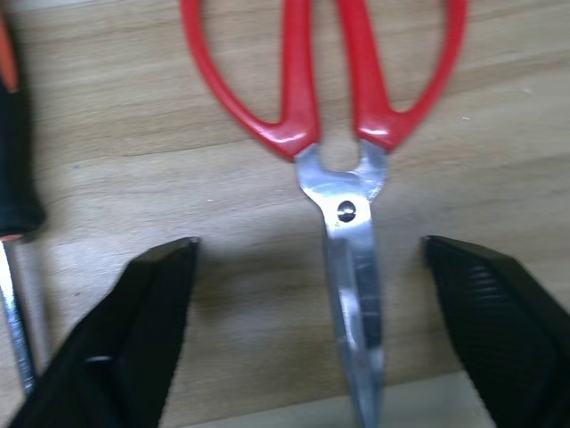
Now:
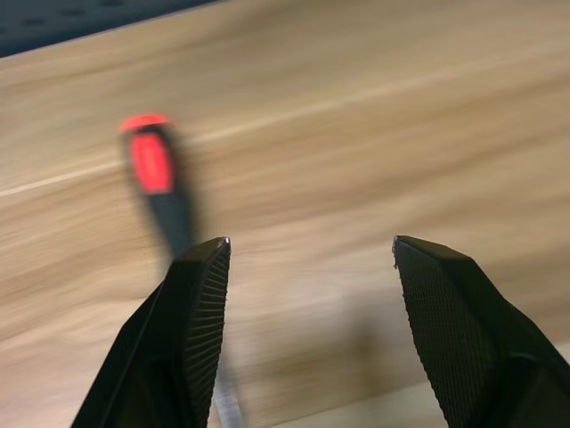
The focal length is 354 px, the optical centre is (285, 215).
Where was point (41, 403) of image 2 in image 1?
out of view
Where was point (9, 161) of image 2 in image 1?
out of view
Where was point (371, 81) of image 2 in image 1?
out of view
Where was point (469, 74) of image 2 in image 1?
out of view
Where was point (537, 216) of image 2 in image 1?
[503, 184]
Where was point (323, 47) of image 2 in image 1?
out of view
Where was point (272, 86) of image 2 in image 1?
out of view
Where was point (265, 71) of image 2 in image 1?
out of view
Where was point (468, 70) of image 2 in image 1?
out of view
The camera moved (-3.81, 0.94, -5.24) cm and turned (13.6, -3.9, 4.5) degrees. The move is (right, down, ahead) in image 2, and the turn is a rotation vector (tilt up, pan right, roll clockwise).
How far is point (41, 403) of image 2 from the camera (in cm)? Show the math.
In image 1: out of view, so can't triangulate
Depth by eye ≈ 14.9 cm
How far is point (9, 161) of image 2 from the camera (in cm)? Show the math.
In image 1: out of view, so can't triangulate
Depth by eye ≈ 19.5 cm
